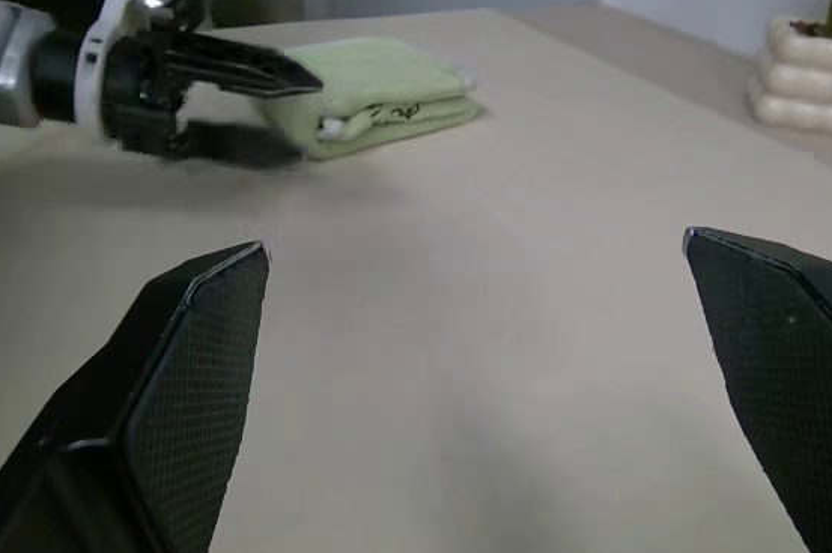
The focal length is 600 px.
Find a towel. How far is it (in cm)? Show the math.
Location: (390, 92)
Edges: (262, 112), (466, 75)
Size in the image = sqrt((466 - 262)**2 + (112 - 75)**2) = 207 px
Actual size ~ 16.4 cm
Distance = focal length * actual size / size in the image = 600 * 16.4 / 207 = 47.5 cm
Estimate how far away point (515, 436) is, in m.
0.23
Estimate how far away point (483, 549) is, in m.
0.19
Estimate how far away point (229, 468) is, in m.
0.08
